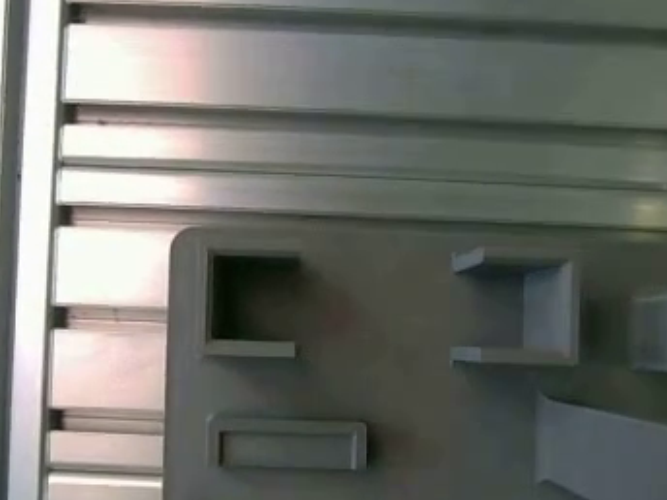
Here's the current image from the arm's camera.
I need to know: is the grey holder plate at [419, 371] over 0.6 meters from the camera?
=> No
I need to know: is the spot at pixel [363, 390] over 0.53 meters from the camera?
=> No
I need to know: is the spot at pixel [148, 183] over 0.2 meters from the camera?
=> Yes
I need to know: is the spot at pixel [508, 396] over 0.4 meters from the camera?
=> No
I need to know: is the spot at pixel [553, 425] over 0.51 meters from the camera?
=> No
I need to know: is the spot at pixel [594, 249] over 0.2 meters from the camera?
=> Yes
